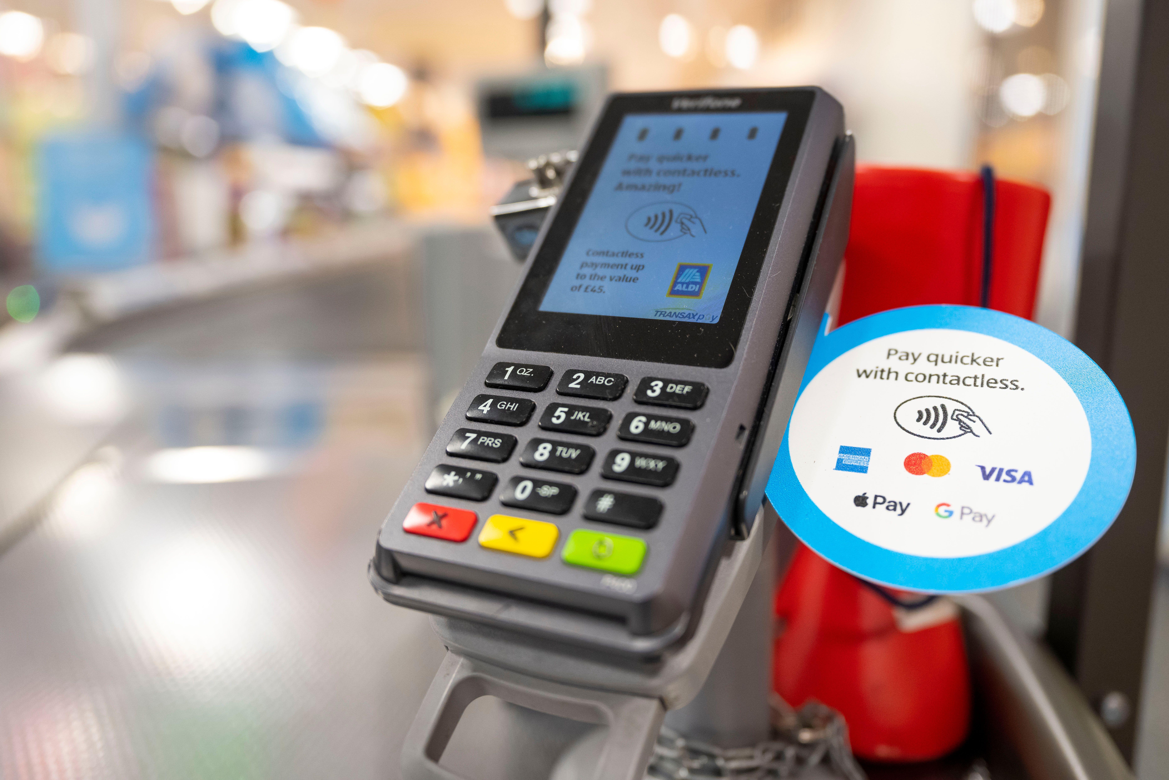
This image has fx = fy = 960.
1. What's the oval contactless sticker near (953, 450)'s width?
10.0 centimeters or so.
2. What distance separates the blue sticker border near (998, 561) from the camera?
About 25.1 centimeters.
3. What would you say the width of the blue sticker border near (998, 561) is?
Close to 10.0 centimeters.
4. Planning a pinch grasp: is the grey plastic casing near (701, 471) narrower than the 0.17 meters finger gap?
yes
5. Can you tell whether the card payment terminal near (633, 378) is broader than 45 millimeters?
yes
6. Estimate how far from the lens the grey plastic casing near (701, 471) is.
24.0 centimeters or so.
